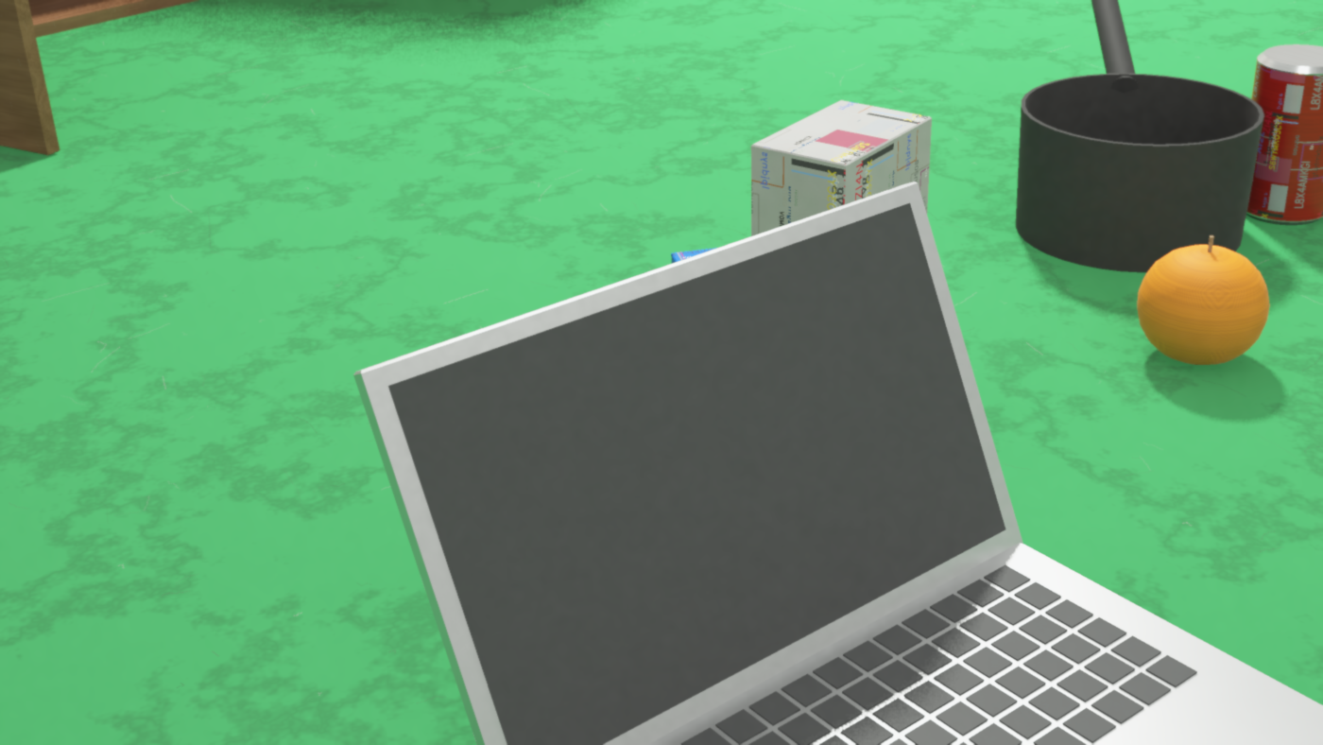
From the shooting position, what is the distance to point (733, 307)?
71.9cm

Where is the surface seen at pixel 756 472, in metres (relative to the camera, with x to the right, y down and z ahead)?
(0.043, 0.045, 0.719)

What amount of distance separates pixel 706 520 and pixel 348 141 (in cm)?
84.1

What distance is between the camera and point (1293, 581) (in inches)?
31.01

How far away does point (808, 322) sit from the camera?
0.742 metres

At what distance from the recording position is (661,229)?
1226 mm

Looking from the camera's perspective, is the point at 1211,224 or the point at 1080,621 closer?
the point at 1080,621

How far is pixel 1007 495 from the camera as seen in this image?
0.803 metres

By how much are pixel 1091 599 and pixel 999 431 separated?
0.612 feet

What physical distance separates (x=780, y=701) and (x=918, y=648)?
75 mm

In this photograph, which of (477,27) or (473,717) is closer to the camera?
(473,717)

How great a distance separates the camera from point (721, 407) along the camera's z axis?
71.1 centimetres

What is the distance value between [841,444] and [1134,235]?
0.461 metres

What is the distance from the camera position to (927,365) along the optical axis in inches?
30.70

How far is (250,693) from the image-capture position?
2.411 feet

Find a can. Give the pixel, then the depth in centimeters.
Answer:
[1289, 136], 116.1 centimeters

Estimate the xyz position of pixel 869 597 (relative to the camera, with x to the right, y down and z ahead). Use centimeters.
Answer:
(9.8, 10.6, 74.8)

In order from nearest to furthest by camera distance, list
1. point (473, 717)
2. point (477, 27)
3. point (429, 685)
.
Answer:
point (473, 717)
point (429, 685)
point (477, 27)
